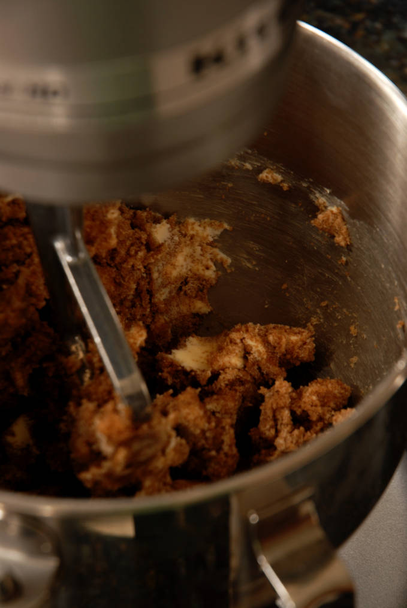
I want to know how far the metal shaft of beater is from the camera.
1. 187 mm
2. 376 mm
2.
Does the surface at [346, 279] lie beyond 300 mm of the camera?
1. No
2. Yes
2.
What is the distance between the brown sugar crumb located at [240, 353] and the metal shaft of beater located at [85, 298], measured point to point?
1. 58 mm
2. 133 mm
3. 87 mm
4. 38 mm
2.
